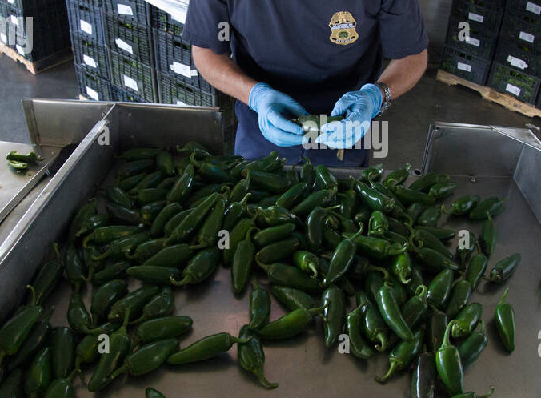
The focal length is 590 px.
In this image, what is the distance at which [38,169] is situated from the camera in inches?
101

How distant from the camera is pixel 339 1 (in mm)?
2167

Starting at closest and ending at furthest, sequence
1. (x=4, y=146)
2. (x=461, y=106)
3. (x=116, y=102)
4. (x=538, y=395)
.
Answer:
(x=538, y=395) < (x=116, y=102) < (x=4, y=146) < (x=461, y=106)

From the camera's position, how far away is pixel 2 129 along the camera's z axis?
17.8ft

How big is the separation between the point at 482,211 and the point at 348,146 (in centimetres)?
54

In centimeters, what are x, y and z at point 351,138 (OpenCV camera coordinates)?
(31, -23, 215)

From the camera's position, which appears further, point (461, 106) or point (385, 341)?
point (461, 106)

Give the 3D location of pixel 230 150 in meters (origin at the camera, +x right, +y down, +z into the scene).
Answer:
(-0.31, -0.40, 4.77)

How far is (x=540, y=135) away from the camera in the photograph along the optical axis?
17.8 feet

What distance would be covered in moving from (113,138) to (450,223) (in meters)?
1.34

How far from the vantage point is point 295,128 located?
2.12 m

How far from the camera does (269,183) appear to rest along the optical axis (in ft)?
6.85

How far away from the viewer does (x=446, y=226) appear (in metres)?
2.06

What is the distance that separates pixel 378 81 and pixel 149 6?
274cm

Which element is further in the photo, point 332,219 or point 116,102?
point 116,102

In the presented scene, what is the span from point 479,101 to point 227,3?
4.57 metres

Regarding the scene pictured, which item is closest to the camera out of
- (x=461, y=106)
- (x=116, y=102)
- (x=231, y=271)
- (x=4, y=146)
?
(x=231, y=271)

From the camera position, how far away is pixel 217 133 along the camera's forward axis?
2.43m

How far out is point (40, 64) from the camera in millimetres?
6555

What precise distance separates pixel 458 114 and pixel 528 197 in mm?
3868

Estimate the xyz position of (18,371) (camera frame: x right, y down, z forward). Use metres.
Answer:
(-0.62, 0.43, 1.58)

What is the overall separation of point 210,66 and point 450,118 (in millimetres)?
3914

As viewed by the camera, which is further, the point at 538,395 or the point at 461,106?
the point at 461,106
